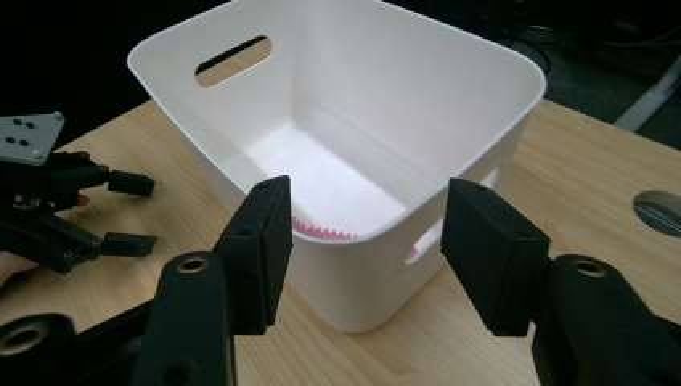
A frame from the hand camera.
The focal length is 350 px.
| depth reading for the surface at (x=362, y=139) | 37.9 centimetres |
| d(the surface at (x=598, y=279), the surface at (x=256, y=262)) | 6.6 centimetres |
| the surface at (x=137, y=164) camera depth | 40.2 centimetres |
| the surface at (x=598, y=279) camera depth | 6.5 centimetres |
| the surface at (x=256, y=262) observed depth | 7.2 centimetres |
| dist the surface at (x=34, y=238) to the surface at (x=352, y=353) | 24.7 centimetres |
